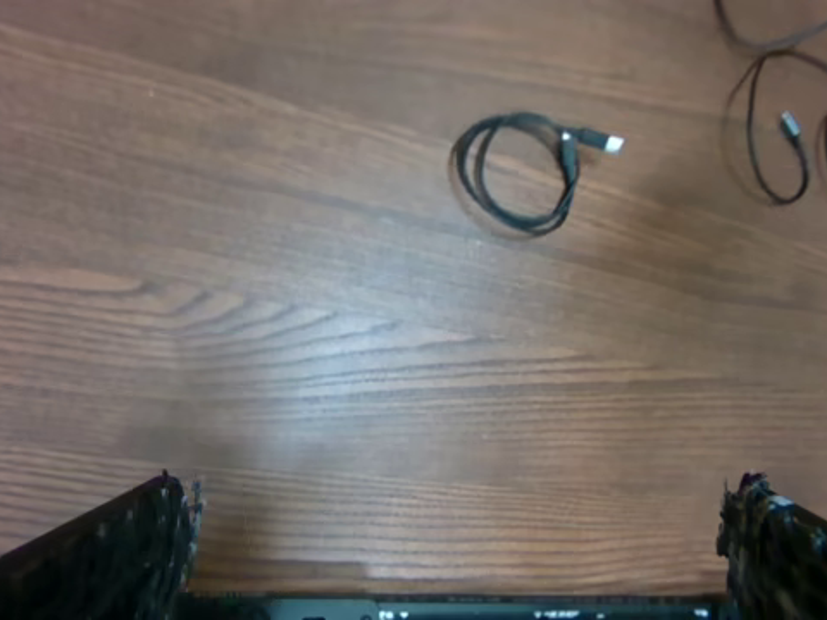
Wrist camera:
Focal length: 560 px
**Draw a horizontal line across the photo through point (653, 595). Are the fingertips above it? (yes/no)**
Yes

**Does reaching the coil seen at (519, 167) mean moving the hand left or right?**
Right

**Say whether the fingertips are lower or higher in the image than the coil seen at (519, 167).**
Lower

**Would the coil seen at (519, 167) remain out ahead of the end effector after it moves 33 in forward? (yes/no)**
No

